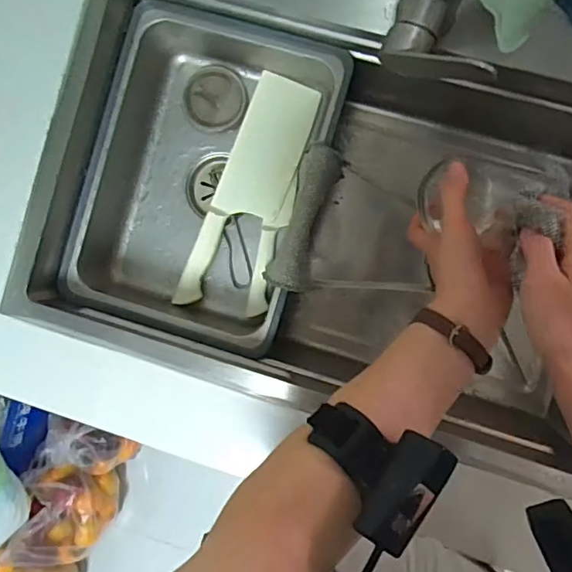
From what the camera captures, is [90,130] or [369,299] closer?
[90,130]

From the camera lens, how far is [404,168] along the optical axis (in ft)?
2.452

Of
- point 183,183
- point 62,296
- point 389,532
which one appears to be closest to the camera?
point 389,532

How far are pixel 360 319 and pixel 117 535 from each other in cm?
140.7

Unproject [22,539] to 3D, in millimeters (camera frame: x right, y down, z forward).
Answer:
(-648, 623, 1332)

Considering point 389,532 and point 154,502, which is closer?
point 389,532

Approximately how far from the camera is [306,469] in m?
0.361

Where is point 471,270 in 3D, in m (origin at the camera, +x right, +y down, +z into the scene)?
(0.149, -0.013, 0.420)

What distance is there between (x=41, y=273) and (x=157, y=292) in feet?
0.515

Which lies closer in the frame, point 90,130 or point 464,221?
point 464,221

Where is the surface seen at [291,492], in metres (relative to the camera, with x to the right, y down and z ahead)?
(0.004, 0.133, 0.343)

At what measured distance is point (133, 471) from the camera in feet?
5.570

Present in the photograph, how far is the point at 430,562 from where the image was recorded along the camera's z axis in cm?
45.8

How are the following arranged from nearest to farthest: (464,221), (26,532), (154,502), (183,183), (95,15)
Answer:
(464,221) < (95,15) < (183,183) < (26,532) < (154,502)

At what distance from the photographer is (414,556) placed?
457mm

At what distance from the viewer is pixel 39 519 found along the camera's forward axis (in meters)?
1.282

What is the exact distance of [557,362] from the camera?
0.358 m

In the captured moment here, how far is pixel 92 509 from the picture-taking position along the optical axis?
4.658ft

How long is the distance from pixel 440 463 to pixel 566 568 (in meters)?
0.136

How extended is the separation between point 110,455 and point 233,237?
39.18 inches

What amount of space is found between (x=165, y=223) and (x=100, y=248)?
8.8 cm

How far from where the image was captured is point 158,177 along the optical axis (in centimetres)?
69.5

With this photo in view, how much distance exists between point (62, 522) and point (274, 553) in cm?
130.3
